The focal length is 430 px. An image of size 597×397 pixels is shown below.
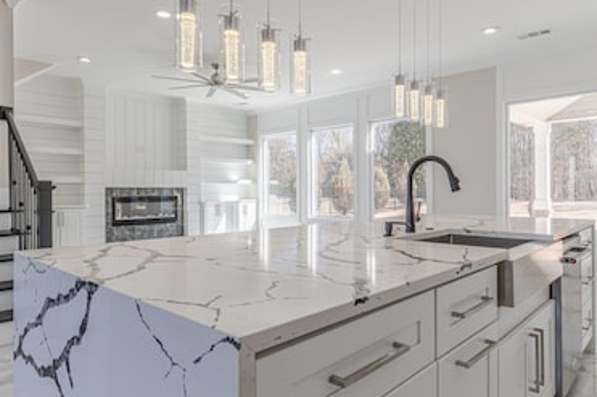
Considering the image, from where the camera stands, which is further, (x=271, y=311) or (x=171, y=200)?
(x=171, y=200)

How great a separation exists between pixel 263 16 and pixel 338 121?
358 cm

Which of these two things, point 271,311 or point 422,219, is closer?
point 271,311

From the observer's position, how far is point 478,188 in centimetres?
579

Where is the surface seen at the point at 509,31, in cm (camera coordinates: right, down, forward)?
(226, -180, 447)

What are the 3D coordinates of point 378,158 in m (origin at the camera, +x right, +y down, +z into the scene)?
(1.37, -0.69, 7.14)

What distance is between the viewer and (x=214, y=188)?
27.9ft

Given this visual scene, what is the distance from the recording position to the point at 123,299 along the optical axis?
922mm

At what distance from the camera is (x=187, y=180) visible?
773 cm

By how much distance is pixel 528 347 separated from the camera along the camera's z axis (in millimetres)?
1674

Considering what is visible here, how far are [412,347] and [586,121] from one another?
17.3 ft

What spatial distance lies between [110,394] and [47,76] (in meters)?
6.66

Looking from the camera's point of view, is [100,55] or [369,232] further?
[100,55]

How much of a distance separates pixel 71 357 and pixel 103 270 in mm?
228

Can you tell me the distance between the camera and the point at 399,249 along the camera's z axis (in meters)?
1.55

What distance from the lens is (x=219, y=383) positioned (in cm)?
67

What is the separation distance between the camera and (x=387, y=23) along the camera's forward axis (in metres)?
4.30

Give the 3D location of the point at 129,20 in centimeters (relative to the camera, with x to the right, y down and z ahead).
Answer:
(-167, -178, 424)

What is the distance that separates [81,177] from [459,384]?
6.60 metres

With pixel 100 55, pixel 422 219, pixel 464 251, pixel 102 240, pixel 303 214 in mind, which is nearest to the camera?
pixel 464 251

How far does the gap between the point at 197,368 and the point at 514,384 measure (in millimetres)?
1325

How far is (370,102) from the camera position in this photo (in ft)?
23.2

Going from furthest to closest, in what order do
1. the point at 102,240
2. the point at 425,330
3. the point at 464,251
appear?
1. the point at 102,240
2. the point at 464,251
3. the point at 425,330
